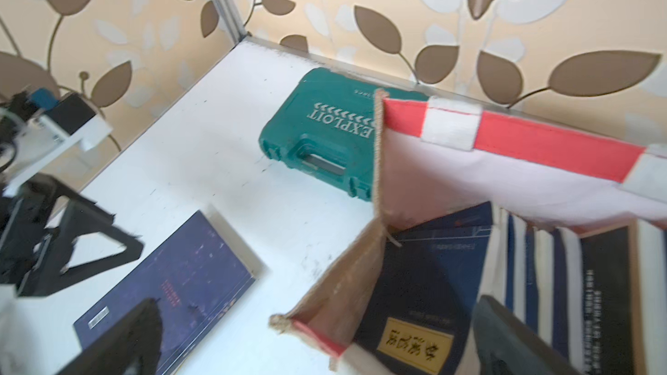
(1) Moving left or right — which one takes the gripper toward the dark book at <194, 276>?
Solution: Left
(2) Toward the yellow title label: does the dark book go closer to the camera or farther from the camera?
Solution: Closer
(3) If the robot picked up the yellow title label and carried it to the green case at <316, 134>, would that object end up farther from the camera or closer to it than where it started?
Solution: Farther
